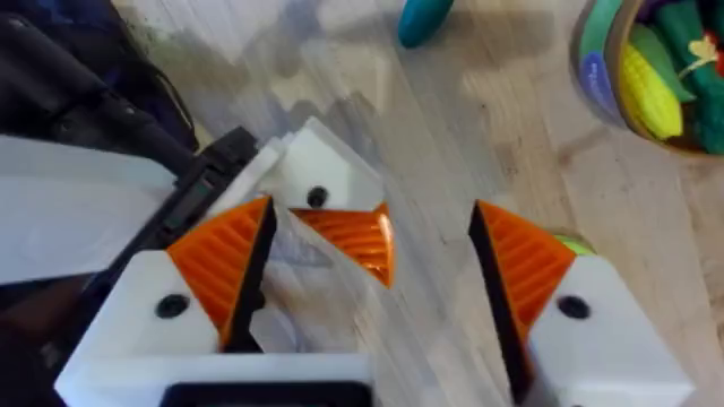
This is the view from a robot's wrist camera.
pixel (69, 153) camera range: 0.155m
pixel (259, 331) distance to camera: 0.458m
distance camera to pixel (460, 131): 0.359m
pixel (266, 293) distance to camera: 0.438m
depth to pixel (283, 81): 0.354m
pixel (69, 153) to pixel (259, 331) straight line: 0.346m
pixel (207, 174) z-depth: 0.184m
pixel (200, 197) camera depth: 0.183m
